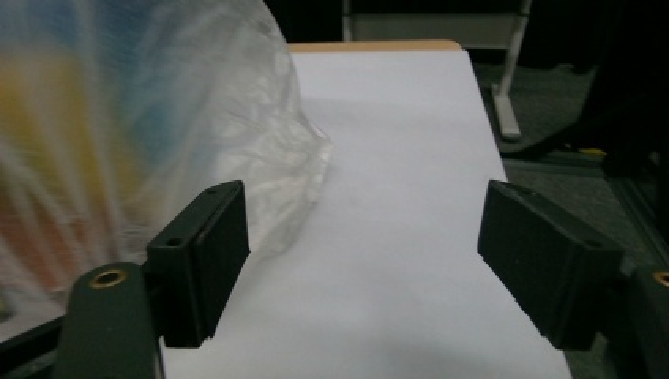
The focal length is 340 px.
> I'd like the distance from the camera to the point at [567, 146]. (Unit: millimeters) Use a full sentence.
The z-distance from the camera to the point at [567, 146] is 1261 mm.
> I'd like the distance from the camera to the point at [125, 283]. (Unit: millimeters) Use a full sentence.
The z-distance from the camera to the point at [125, 283] is 62 mm.
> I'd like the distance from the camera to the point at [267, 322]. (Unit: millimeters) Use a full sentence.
The z-distance from the camera to the point at [267, 322] is 168 mm.
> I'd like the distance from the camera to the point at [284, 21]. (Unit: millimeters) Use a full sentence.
The z-distance from the camera to the point at [284, 21] is 1600 mm.
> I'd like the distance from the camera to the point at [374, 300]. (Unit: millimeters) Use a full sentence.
The z-distance from the camera to the point at [374, 300] is 172 mm.
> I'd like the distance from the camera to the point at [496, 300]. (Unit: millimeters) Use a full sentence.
The z-distance from the camera to the point at [496, 300] is 168 mm.
